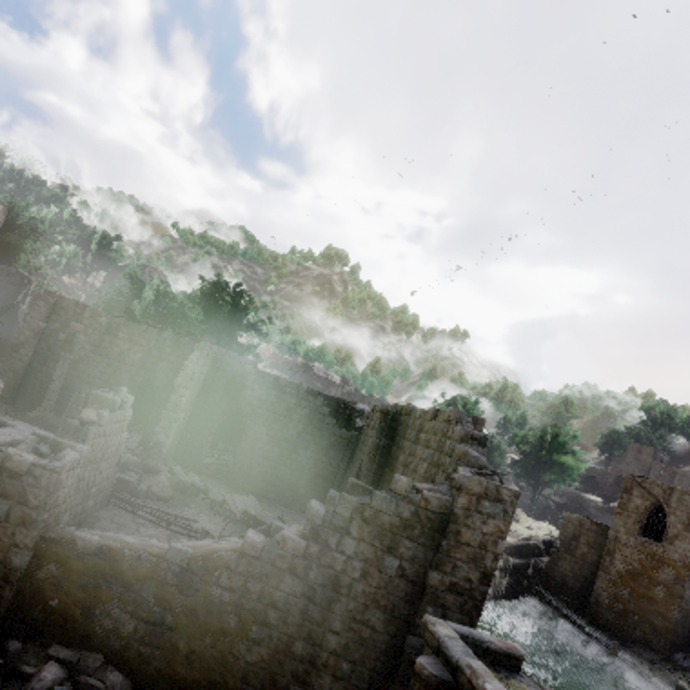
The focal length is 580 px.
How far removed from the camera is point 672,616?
42601 millimetres

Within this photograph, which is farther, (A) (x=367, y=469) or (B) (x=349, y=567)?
(A) (x=367, y=469)

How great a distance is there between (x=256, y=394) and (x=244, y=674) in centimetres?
2059

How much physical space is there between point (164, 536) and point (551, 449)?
72.3 metres

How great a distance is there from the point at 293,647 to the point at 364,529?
300 centimetres

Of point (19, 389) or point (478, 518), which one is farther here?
point (19, 389)

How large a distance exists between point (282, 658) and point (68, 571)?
511 cm

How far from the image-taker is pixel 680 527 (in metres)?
44.2

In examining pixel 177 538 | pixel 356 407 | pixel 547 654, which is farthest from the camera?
pixel 547 654

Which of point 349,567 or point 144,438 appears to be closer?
point 349,567

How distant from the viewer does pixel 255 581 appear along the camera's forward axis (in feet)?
42.5

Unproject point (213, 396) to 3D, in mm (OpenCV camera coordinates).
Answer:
(-7567, 2948, 32316)

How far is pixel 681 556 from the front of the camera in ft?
143

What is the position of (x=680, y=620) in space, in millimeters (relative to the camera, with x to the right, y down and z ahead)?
(22688, 18890, 42688)

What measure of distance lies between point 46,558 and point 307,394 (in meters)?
21.2

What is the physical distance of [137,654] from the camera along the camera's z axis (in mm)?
12484

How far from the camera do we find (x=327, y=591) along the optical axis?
13.1 metres

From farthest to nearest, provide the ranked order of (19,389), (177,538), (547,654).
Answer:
(547,654) > (19,389) > (177,538)

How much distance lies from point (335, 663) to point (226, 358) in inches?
855

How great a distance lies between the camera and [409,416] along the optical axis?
70.6 feet

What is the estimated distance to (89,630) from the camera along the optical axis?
12411 mm

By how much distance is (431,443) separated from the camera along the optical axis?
687 inches

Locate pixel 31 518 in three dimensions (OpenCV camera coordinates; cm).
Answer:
(-685, 378, 1210)
